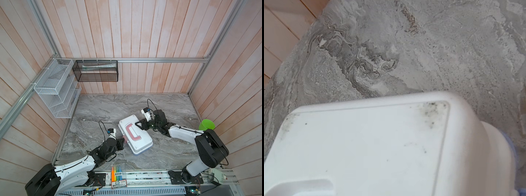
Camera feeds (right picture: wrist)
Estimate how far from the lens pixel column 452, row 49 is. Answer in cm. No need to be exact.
approx. 31 centimetres
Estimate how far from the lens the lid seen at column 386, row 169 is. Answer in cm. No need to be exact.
approx. 10 centimetres
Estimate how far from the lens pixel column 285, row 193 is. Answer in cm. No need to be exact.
approx. 14 centimetres
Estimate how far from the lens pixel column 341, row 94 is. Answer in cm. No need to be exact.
approx. 38 centimetres
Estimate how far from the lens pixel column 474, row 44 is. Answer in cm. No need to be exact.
approx. 29 centimetres
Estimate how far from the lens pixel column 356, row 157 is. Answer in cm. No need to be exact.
approx. 11 centimetres
